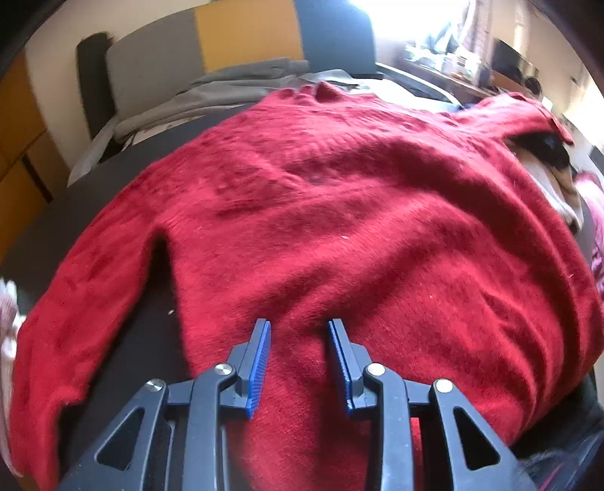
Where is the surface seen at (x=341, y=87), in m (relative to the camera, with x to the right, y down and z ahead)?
(0.139, -0.559, 0.576)

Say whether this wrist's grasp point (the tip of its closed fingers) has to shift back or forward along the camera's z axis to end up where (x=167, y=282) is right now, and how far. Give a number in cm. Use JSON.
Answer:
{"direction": "forward", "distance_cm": 2.9}

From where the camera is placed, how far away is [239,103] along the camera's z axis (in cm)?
54.7

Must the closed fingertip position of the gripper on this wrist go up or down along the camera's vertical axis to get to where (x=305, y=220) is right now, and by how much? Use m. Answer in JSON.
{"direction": "up", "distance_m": 0.064}

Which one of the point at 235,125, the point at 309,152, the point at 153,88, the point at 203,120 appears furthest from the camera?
the point at 153,88

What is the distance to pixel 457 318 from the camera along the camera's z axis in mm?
111

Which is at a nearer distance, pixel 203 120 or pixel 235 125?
pixel 235 125

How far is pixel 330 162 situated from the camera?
190 mm

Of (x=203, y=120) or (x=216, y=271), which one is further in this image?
(x=203, y=120)

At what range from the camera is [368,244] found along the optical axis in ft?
0.445

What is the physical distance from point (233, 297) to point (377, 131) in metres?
0.211

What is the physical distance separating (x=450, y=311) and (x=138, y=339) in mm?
212

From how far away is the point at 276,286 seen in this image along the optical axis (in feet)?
0.422

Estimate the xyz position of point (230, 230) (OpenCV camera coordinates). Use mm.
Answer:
(-48, -22, 160)

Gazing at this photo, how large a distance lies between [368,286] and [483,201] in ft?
0.466

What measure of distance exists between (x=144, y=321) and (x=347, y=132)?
249 mm

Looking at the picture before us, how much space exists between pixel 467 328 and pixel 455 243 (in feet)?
0.210

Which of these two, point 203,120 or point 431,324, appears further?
point 203,120

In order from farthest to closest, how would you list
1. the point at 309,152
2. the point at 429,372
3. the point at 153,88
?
the point at 153,88, the point at 309,152, the point at 429,372

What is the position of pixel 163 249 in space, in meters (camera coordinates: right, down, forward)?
(-0.113, -0.011, 0.173)

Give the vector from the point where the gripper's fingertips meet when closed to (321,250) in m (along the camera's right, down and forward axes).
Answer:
(0.014, -0.042, 0.009)

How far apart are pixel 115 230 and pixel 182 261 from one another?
12.2 centimetres

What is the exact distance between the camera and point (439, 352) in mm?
104

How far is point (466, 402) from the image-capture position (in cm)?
5.1

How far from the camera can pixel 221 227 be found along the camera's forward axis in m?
0.162

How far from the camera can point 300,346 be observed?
114mm

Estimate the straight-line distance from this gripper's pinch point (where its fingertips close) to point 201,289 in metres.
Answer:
0.062
